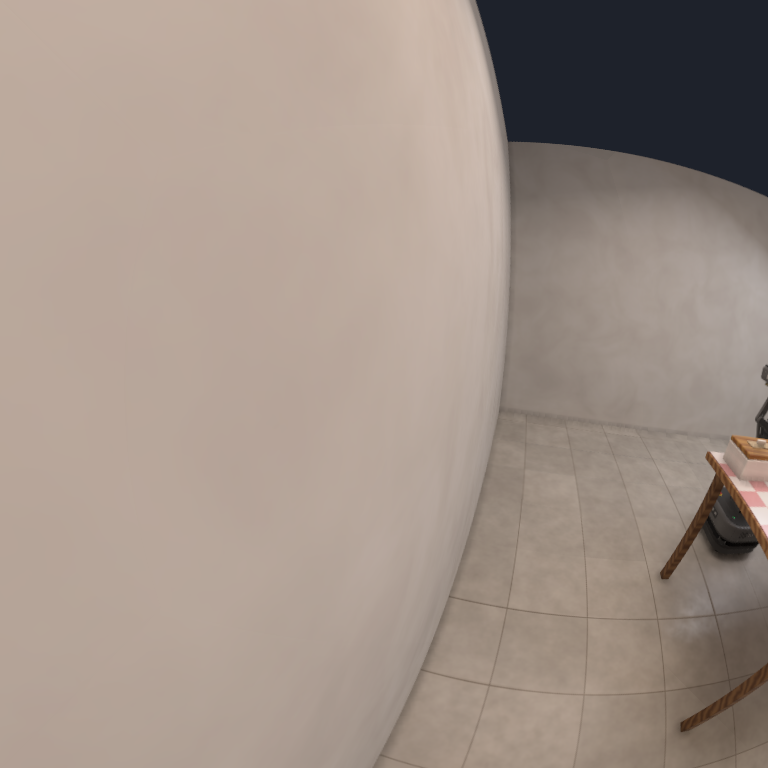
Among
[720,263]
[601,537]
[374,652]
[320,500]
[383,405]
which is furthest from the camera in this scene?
[720,263]

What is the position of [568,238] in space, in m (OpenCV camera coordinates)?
(1.605, -1.266, 2.377)

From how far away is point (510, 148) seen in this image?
2277mm

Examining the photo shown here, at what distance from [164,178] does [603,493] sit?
2504 mm

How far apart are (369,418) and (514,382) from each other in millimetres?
3069

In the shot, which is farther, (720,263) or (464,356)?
(720,263)

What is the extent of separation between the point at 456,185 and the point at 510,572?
165.2 cm

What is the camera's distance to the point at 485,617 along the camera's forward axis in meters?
1.15

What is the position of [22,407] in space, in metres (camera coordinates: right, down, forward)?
(-0.077, 0.005, 0.040)

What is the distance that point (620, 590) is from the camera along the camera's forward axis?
3.666 feet

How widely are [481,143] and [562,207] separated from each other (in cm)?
235.4

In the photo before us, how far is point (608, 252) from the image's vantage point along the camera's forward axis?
2.26 metres

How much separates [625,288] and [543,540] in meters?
2.25

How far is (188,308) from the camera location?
82 millimetres

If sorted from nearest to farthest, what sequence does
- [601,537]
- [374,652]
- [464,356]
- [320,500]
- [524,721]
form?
[320,500] → [374,652] → [464,356] → [524,721] → [601,537]

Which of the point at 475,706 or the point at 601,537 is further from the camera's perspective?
the point at 601,537

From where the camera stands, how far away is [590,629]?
97.1 cm

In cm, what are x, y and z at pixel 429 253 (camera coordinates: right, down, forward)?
(4.3, -12.4, 29.5)

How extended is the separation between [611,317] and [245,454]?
318.4 centimetres

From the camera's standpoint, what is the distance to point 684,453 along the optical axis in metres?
2.10

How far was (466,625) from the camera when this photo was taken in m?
1.13

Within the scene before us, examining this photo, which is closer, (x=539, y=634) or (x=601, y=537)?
(x=539, y=634)

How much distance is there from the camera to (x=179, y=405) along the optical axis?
0.273ft
